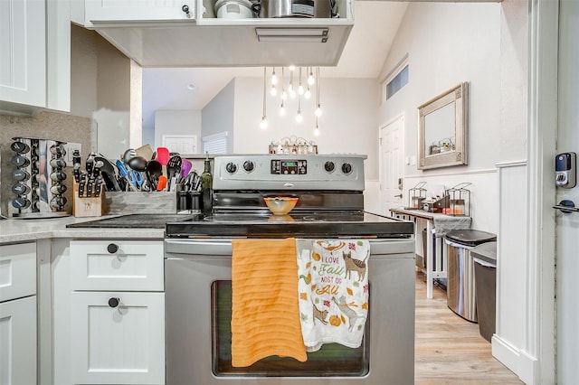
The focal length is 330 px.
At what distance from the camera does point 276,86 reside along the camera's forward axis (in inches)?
236

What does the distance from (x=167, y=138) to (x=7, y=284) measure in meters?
6.54

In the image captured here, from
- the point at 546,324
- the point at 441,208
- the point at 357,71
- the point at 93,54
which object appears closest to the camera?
the point at 546,324

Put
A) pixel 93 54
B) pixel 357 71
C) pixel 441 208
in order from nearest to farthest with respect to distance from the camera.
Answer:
1. pixel 93 54
2. pixel 441 208
3. pixel 357 71

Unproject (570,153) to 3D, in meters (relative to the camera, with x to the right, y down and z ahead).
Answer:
(1.21, -0.17, 1.42)

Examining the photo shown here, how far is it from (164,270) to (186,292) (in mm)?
110

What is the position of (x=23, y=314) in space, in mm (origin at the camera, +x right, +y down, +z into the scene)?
(-894, 411, 1104)

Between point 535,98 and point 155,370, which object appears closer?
point 155,370

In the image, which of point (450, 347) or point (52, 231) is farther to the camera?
point (450, 347)

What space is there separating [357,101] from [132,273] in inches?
222

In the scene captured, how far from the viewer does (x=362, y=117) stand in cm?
612

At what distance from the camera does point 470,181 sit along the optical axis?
9.75 ft

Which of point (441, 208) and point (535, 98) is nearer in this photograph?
point (535, 98)

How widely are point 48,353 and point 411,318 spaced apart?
1296 millimetres

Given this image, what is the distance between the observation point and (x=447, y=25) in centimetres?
343

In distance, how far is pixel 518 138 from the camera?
1.69 m

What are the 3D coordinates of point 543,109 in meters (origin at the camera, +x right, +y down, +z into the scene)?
(1.17, -0.38, 1.52)

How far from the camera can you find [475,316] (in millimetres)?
2338

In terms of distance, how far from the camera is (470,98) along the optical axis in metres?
3.00

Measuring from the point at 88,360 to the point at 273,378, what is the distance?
0.65 m

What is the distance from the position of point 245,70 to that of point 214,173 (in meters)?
4.80

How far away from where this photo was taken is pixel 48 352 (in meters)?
1.17

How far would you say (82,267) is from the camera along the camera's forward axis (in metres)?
1.15
